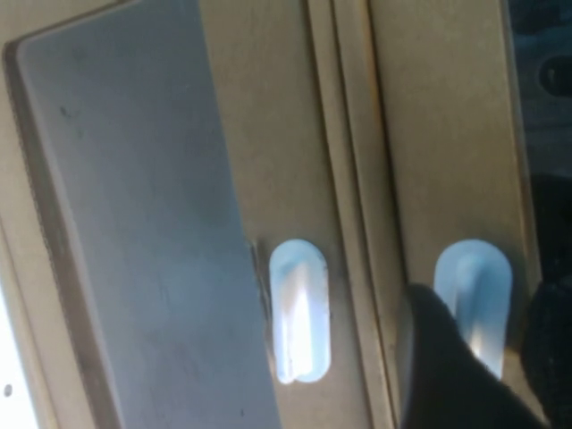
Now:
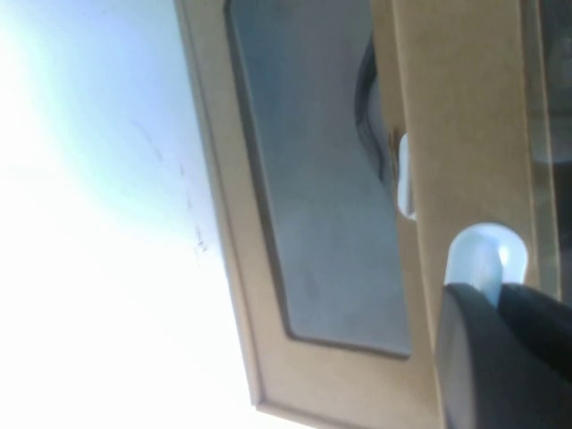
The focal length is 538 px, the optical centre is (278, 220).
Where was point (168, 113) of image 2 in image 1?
out of view
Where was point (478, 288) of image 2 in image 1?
moved
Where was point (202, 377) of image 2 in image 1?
out of view
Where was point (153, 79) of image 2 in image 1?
out of view
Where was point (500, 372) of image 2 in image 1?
on the gripper
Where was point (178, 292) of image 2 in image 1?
out of view
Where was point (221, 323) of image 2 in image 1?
out of view
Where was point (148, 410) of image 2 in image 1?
out of view
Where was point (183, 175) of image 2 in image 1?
out of view
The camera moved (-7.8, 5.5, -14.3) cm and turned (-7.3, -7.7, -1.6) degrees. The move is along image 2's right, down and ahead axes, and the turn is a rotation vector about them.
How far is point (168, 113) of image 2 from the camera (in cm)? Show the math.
In image 1: out of view, so can't triangulate
Estimated depth ≈ 27.8 cm
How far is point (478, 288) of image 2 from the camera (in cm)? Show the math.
In image 1: it moved, so can't triangulate
Estimated depth ≈ 11.4 cm
